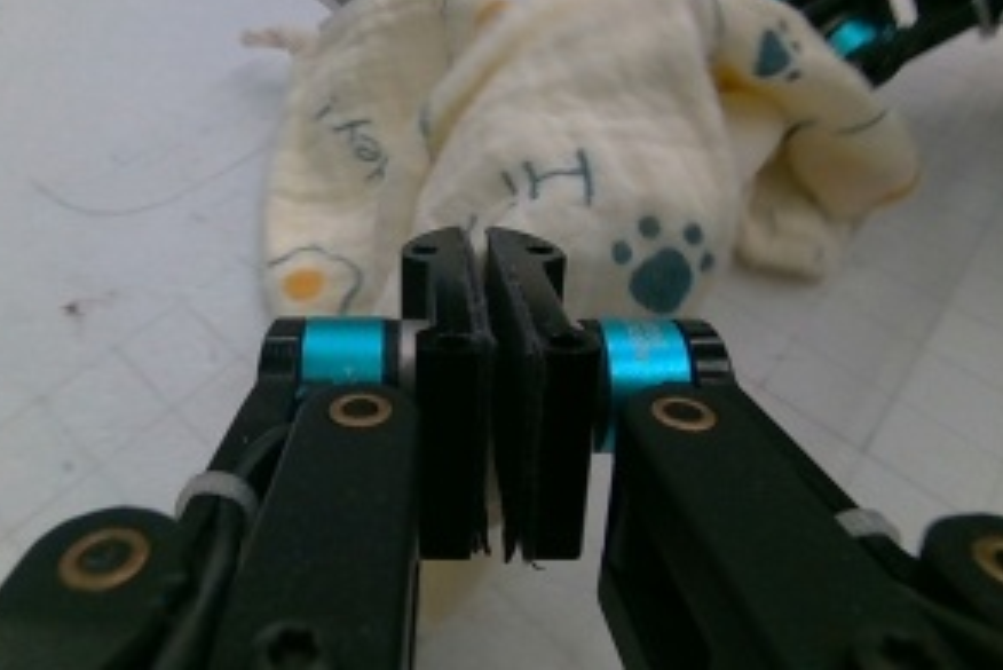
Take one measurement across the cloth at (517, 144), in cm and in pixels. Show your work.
Actual size ≈ 16.0 cm
Opposite edges: (271, 163), (898, 117)
Apparent size = √((898 − 271)² + (163 − 117)²) = 629 px
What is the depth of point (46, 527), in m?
0.150
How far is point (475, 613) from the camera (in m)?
0.140
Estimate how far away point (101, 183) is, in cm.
22.0
